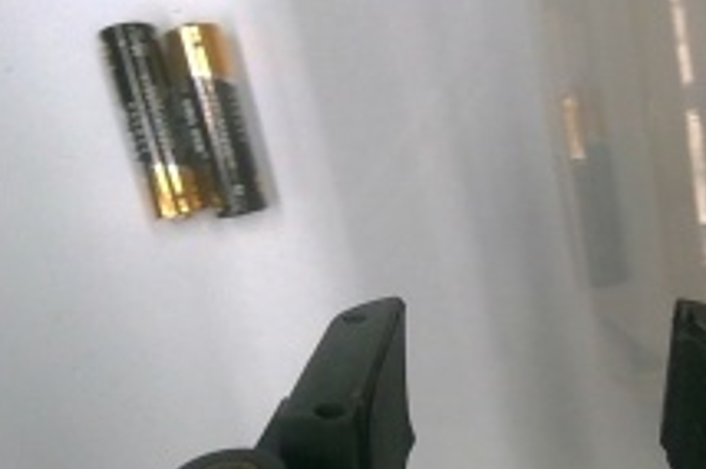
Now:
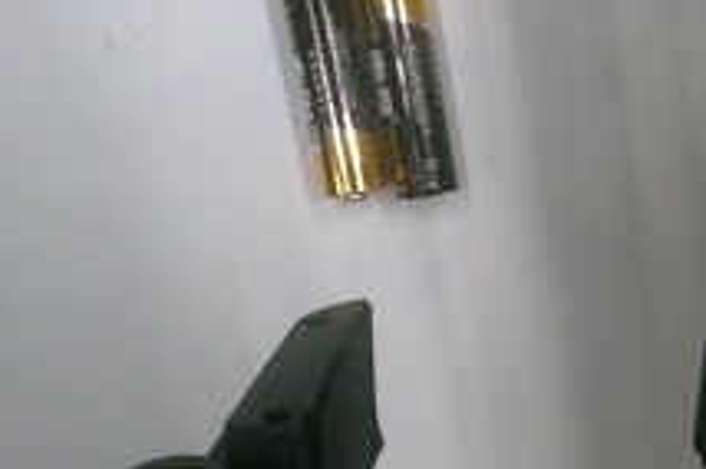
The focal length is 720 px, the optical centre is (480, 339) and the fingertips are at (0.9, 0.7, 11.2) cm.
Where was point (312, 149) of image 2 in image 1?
[142, 180]
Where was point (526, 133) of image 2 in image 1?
[324, 160]
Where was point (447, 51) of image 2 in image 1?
[253, 95]
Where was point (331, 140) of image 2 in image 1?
[155, 173]
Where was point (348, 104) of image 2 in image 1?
[166, 143]
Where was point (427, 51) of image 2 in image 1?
[228, 99]
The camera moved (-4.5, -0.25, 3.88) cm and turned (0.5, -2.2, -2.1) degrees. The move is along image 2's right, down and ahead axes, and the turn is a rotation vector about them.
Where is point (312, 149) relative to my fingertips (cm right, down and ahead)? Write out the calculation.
Same point in image 1: (142, 180)
Lens distortion: small
Corrected for the turn = (142, 180) rotated by (-0.5, 2.2, 2.1) degrees = (182, 178)
Parallax in x = 182 − 312 = -130 px
Pixels from centre = 182 − 480 = -298 px
Depth = (focal length × move right − pixels from centre × move ahead) ÷ parallax = (720 × (-4.5) − (-298) × 3.88) ÷ (-130) = (-3240 − (-1156.24)) ÷ (-130) = -2083.76 ÷ (-130) = 16.0 cm
Right of the camera = (x − centre x) × depth ÷ focal length = (312 − 480) × 16.0 ÷ 720 = -3.7 cm
Down from the camera = (y − centre y) × depth ÷ focal length = (149 − 339) × 16.0 ÷ 720 = -4.2 cm
From the fingertips = (right, down, depth) − fingertips = (-3.7, -4.2, 16.0) − (0.9, 0.7, 11.2) = (-4.6, -4.9, 4.8) cm
Between the fingers? no
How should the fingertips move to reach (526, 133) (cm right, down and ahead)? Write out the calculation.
Same point in image 1: (324, 160)
Lens distortion: small
Corrected for the turn = (324, 160) rotated by (-0.5, 2.2, 2.1) degrees = (359, 163)
Parallax in x = 359 − 526 = -167 px
Pixels from centre = 359 − 480 = -121 px
Depth = (focal length × move right − pixels from centre × move ahead) ÷ parallax = (720 × (-4.5) − (-121) × 3.88) ÷ (-167) = (-3240 − (-469.48)) ÷ (-167) = -2770.52 ÷ (-167) = 16.6 cm
Right of the camera = (x − centre x) × depth ÷ focal length = (526 − 480) × 16.6 ÷ 720 = 1.1 cm
Down from the camera = (y − centre y) × depth ÷ focal length = (133 − 339) × 16.6 ÷ 720 = -4.7 cm
From the fingertips = (right, down, depth) − fingertips = (1.1, -4.7, 16.6) − (0.9, 0.7, 11.2) = (0.2, -5.4, 5.4) cm
Between the fingers? no
